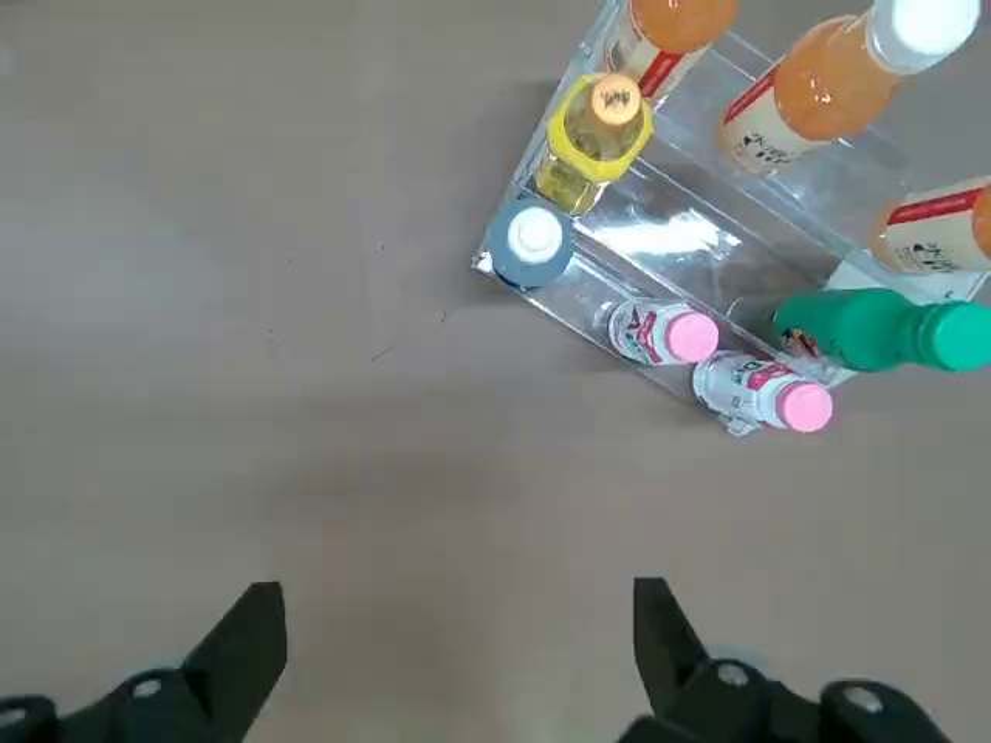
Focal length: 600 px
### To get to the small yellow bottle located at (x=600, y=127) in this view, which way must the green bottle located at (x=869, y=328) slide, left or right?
Left.

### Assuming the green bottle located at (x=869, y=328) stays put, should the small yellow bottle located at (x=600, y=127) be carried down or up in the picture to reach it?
Down.

